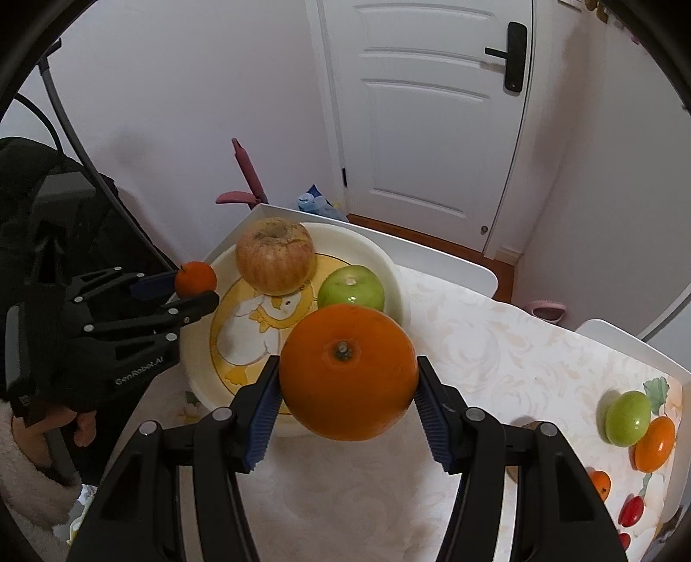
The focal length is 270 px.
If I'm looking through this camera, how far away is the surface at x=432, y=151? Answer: 91.9 cm
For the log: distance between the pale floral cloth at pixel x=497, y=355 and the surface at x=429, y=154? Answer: 99.2 cm
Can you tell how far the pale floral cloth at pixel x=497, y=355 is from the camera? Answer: 19.7 cm
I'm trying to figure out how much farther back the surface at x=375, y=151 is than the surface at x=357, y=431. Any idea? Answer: 96.0 cm
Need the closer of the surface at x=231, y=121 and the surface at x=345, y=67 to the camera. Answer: the surface at x=231, y=121
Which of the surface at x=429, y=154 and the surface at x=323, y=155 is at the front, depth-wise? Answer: the surface at x=429, y=154
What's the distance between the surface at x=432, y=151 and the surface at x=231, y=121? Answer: 75.9 cm
